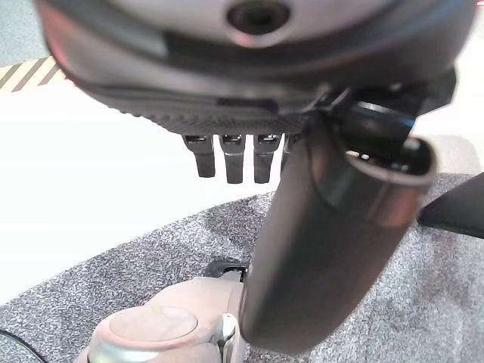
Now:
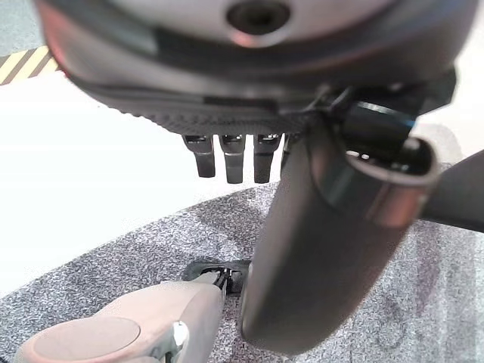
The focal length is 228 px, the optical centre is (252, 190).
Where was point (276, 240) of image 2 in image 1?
on the gripper
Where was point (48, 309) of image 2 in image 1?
[75, 300]
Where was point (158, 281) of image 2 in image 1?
[181, 277]
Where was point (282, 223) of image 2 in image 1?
on the gripper
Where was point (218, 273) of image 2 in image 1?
[240, 272]
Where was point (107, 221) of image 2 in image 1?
[134, 218]
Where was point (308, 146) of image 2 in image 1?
on the gripper
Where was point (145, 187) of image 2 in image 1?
[171, 187]
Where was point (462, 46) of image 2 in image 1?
on the gripper
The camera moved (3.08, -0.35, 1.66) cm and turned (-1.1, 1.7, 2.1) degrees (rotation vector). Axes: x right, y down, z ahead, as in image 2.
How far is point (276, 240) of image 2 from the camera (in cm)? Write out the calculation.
In image 1: it moves with the camera, so can't triangulate
Depth ≈ 6.1 cm
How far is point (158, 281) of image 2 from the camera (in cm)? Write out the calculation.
In image 1: (181, 277)
Lens distortion: small
Without the rotation = (181, 277) rotated by (1.1, -1.7, -2.1) degrees = (177, 275)
Shift in x = 177 − 158 = 19 px
Pixels from centre = 177 − 252 = -75 px
Depth = (focal length × move right − pixels from centre × move ahead) ÷ shift = (228 × 3.08 − (-75) × 1.66) ÷ 19 = (702.24 − (-124.5)) ÷ 19 = 826.74 ÷ 19 = 43.5 cm
